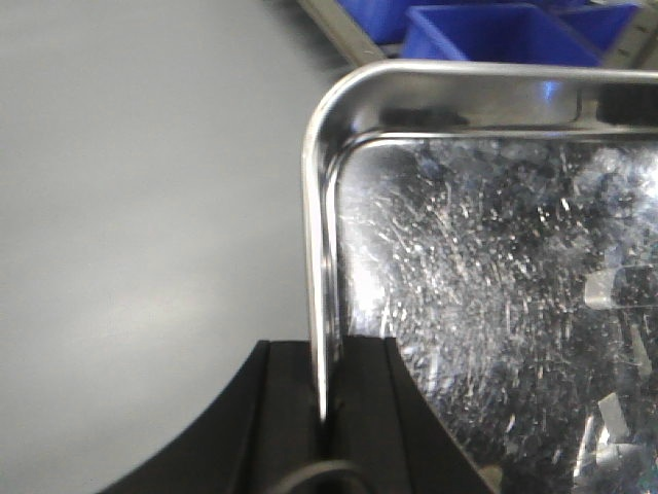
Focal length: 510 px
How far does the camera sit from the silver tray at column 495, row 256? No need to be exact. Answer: 16 cm
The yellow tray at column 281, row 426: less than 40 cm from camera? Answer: not found
